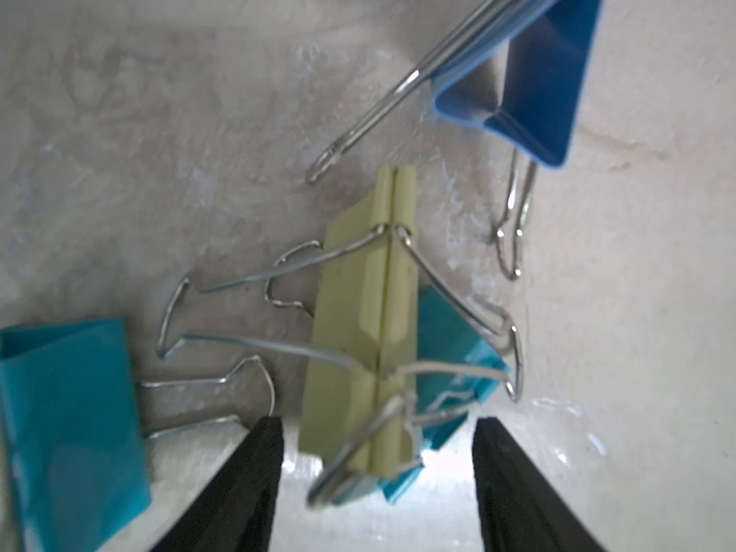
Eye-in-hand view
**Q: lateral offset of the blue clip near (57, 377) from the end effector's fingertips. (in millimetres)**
Left 74 millimetres.

